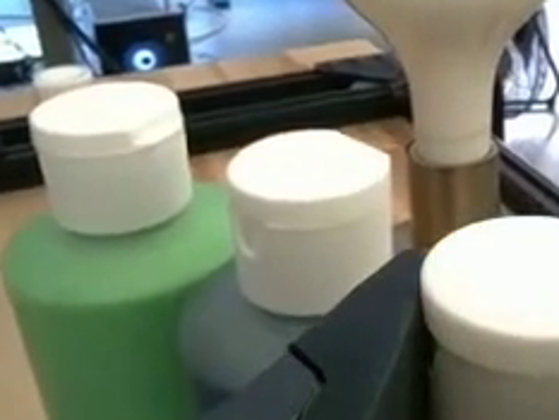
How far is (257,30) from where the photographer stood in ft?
11.293

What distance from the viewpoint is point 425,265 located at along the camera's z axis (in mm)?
88

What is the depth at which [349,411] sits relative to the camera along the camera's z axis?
65 mm

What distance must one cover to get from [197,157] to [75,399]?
0.366m

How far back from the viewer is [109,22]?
209.0 cm

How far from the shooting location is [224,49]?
324.3 centimetres

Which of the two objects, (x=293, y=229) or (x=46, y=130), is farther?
(x=46, y=130)

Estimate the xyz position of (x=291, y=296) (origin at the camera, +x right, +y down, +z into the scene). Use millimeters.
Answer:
(2, 14, 127)

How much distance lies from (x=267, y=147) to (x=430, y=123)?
18.3 centimetres

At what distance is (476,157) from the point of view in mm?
314

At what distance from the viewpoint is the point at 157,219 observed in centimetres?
16.4

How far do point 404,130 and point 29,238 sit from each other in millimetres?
395

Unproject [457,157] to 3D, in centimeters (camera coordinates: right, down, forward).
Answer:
(7.2, -2.1, 31.3)

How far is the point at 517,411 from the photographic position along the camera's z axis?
7.8 cm

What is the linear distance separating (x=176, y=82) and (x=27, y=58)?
2.251m

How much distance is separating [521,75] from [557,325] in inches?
97.76

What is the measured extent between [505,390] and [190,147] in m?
0.468

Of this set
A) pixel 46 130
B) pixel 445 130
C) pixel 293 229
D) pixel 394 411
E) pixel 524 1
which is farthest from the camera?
pixel 445 130

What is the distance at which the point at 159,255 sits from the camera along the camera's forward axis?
16.2 centimetres

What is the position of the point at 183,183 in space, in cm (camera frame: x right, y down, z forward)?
(-1.8, -0.6, 16.9)

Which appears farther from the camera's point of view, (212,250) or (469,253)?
(212,250)

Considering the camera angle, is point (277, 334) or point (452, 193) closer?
point (277, 334)

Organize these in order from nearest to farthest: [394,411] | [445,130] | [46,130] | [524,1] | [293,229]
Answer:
[394,411] → [293,229] → [46,130] → [524,1] → [445,130]
